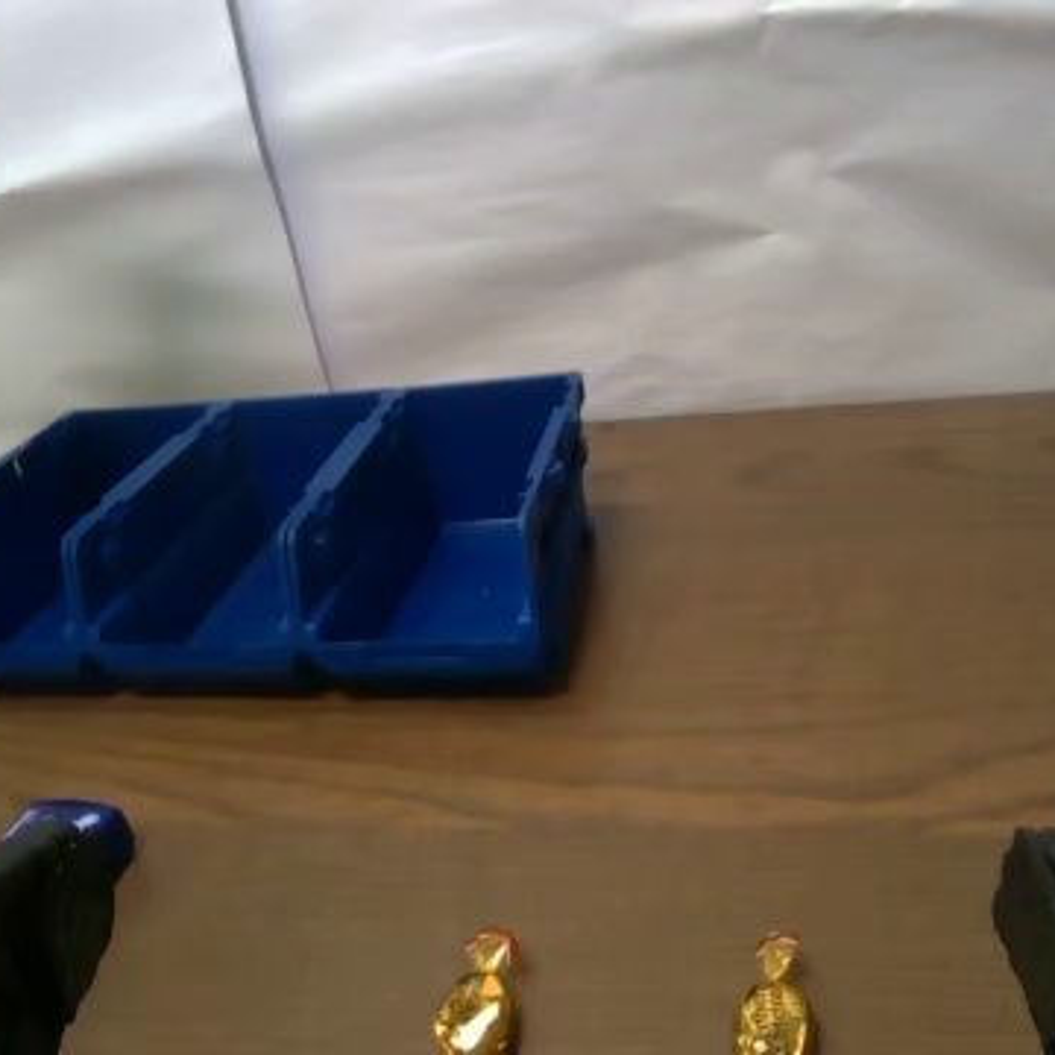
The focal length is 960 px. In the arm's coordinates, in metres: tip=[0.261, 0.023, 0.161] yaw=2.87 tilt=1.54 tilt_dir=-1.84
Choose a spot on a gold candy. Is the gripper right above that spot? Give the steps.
Gold candy: pixel (482, 986)
Going straight down, the gripper lands: below the picture
Error right in the picture ≈ -0.049 m
Error up in the picture ≈ 0.097 m
Picture right, in the arm's axes = (cos(yaw), sin(yaw)) = (cos(2.87), sin(2.87)) = (-0.963, 0.268)
Picture up, in the arm's axes = (-sin(yaw), cos(yaw)) = (-0.268, -0.963)
Move = error right × picture right + error up × picture up = -0.049 × (-0.963, 0.268) + 0.097 × (-0.268, -0.963) = (0.021, -0.107) m
Goal = tip + move = (0.261, 0.023) + (0.021, -0.107) = (0.282, -0.084) m
Length of the move = √(0.021² + (-0.107)²) = 0.109 m
Lined up (within 0.02 m)? 0.109 ≥ 0.02, so no
